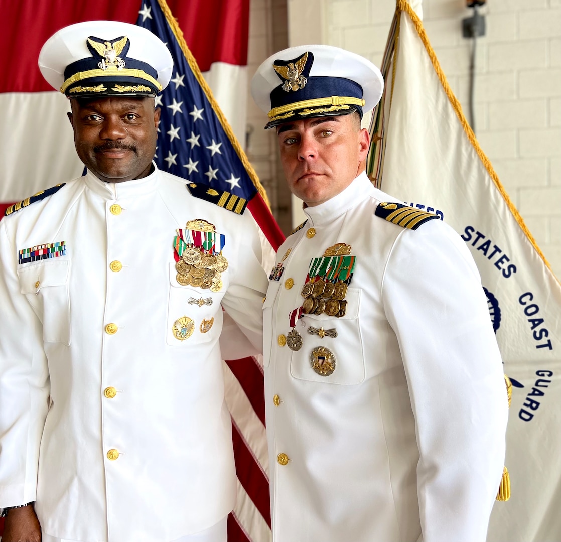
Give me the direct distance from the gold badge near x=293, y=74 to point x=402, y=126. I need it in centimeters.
Measured in 3D, the distance from the gold badge near x=293, y=74 to point x=402, y=126 is 49 cm.
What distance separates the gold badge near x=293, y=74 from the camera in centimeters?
From where the picture was taken, the gold badge near x=293, y=74 is about 154 cm away.
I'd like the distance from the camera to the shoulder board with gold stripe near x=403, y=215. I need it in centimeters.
The shoulder board with gold stripe near x=403, y=215 lies at roughly 145 cm from the camera.
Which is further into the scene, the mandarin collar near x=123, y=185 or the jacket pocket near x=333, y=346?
Out of the mandarin collar near x=123, y=185 and the jacket pocket near x=333, y=346, the one further from the camera is the mandarin collar.
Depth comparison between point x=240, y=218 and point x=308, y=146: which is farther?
In terms of distance to the camera, between point x=240, y=218 and point x=308, y=146 the larger belongs to point x=240, y=218.
